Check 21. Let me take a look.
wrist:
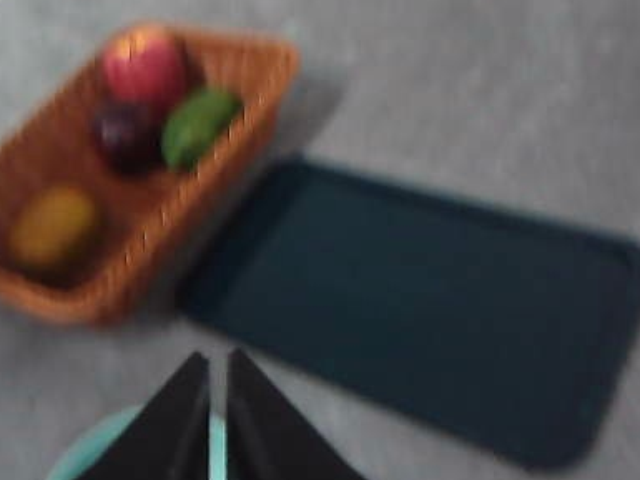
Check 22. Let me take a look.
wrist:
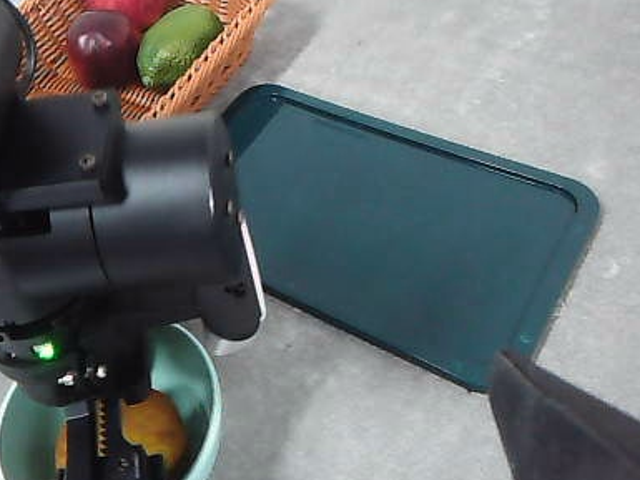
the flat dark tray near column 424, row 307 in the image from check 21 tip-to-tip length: 0.264 m
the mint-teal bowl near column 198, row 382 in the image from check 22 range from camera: 0.405 m
